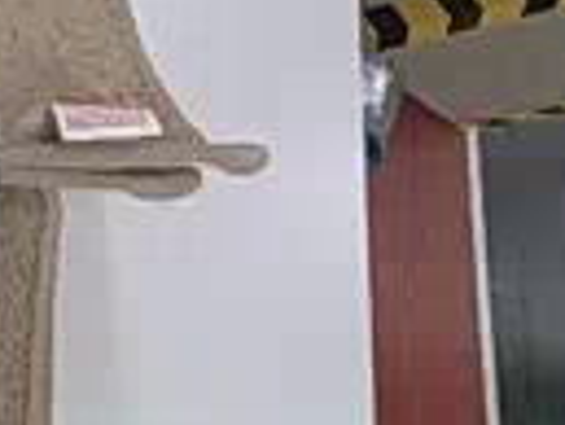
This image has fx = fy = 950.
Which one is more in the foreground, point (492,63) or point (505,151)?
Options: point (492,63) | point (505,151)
point (492,63)
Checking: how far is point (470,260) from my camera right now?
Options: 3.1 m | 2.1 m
3.1 m
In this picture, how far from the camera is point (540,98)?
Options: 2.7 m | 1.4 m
2.7 m
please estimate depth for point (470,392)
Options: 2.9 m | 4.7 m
2.9 m
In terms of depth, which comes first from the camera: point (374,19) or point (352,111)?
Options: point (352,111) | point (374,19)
point (352,111)
